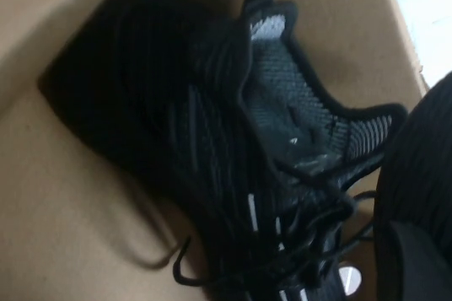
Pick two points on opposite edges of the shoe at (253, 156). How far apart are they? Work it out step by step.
Actual size ≈ 14.4 cm
Opposite edges: (118, 16), (345, 251)
Size in the image = √((345 − 118)² + (251 − 16)²) = 327 px
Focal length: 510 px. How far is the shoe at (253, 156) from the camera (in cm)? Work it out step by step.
Distance from the camera = focal length × actual size / size in the image = 510 × 14.4 / 327 = 22.5 cm
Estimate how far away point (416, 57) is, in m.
0.262
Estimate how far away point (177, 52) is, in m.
0.198
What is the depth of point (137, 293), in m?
0.252
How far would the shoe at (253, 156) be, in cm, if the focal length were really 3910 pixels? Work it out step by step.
Distance from the camera = focal length × actual size / size in the image = 3910 × 14.4 / 327 = 172.2 cm
